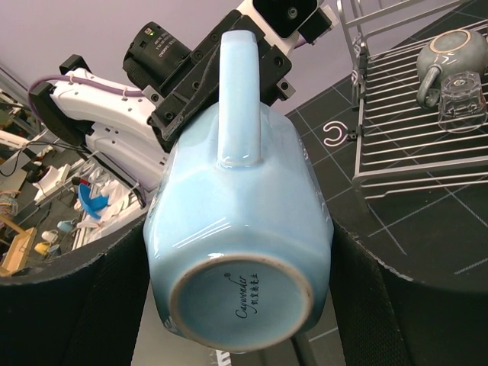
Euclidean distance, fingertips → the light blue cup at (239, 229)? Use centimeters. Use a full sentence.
The distance separating the light blue cup at (239, 229) from the fingertips is 5.7 cm.
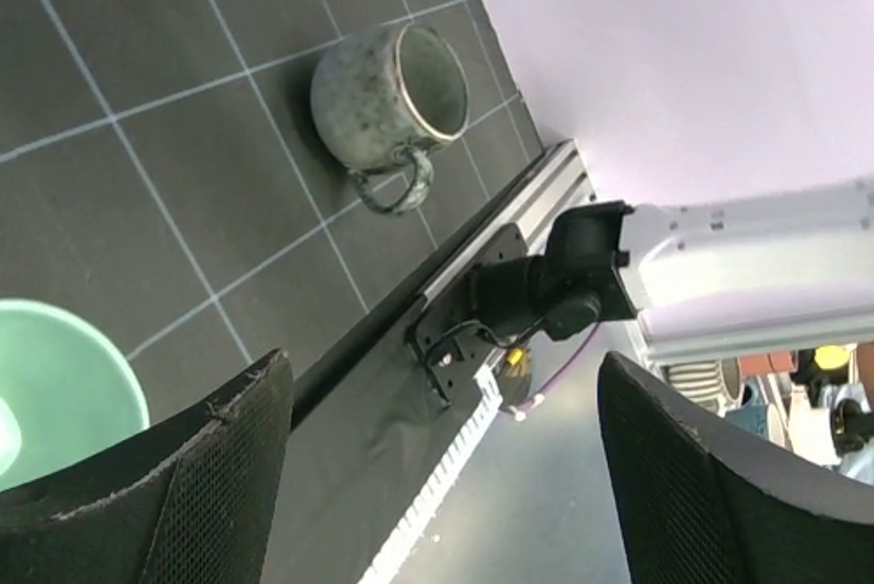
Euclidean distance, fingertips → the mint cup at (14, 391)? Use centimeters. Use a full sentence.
The distance separating the mint cup at (14, 391) from the fingertips is 22.7 cm.
